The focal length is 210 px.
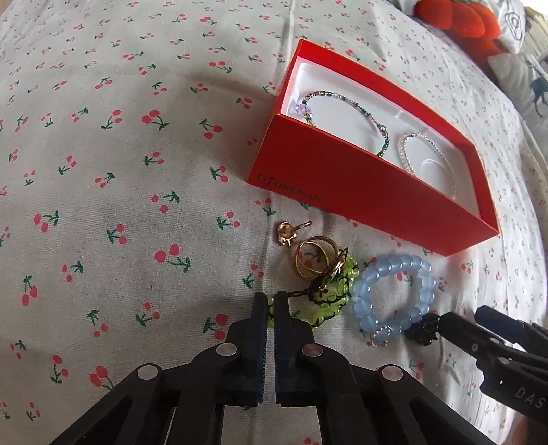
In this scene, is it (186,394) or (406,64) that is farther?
(406,64)

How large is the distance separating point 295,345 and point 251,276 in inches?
2.01

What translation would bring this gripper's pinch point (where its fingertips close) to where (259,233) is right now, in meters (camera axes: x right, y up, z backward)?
(-0.008, 0.033, -0.008)

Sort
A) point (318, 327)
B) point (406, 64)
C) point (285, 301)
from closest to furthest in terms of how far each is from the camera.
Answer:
point (285, 301) < point (318, 327) < point (406, 64)

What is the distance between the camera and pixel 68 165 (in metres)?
0.111

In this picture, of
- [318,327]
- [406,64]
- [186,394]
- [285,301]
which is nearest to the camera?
[186,394]

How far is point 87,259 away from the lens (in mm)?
104

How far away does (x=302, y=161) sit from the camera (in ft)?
0.396

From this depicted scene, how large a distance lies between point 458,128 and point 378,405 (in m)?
0.359

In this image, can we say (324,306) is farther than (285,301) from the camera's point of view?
Yes

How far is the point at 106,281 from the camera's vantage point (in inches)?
4.12

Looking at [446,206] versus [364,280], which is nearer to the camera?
[446,206]

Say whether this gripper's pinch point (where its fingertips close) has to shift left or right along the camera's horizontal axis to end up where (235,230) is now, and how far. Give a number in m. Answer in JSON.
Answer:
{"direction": "left", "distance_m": 0.021}

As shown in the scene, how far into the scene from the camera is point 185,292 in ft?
0.382

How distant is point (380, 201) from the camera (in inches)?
5.35

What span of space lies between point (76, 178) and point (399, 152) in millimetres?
208

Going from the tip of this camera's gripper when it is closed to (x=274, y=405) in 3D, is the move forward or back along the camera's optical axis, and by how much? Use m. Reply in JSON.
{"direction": "back", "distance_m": 0.025}

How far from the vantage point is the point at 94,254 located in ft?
0.348

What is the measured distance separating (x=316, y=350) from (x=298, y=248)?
69 mm

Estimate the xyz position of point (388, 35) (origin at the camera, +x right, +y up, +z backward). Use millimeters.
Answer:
(174, 297, -266)

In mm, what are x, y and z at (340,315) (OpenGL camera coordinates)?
(40, -51, -139)

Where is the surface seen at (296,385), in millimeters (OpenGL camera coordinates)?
(7, -51, -71)

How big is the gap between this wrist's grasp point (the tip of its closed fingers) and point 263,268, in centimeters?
1.6

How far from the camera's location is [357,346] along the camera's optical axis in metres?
0.134

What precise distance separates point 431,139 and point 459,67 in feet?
1.320

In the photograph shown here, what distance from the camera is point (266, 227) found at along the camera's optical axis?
0.461ft
